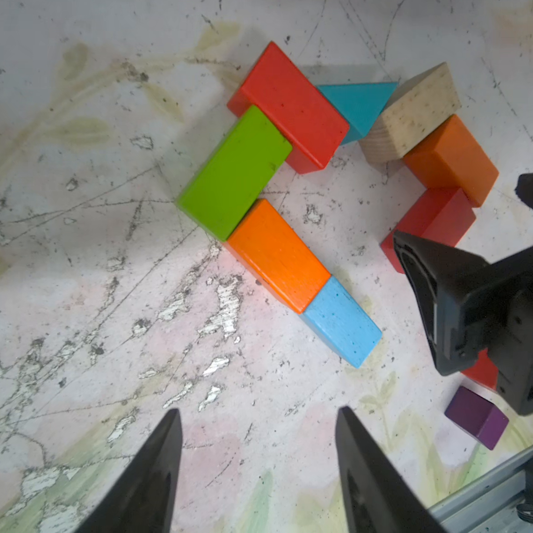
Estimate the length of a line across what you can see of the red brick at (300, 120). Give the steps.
True span ≈ 5.8 cm
Edges: (249, 73), (334, 152)
Span in pixels = √((334 - 249)² + (152 - 73)²) = 116 px
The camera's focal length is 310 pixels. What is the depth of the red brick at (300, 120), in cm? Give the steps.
Distance from the camera = focal length · true span / span in pixels = 310 · 5.8 / 116 = 15.5 cm
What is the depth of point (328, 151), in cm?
16.9
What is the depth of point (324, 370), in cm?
22.2
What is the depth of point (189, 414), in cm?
19.0
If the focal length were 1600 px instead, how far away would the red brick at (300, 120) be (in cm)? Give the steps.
Distance from the camera = focal length · true span / span in pixels = 1600 · 5.8 / 116 = 80.0 cm
